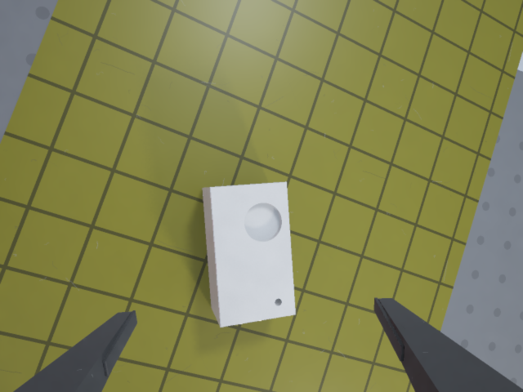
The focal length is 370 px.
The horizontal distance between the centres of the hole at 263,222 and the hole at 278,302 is 59 millimetres.
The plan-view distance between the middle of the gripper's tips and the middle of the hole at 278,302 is 65 millimetres.
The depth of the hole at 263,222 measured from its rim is 5 millimetres.
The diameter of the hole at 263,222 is 28 millimetres.
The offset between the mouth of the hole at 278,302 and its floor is 5 millimetres.
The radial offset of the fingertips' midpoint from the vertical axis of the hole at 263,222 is 44 millimetres.
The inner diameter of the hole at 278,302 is 5 millimetres.
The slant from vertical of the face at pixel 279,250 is 90°.
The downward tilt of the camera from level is 75°.
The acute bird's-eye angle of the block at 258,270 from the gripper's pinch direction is 89°.
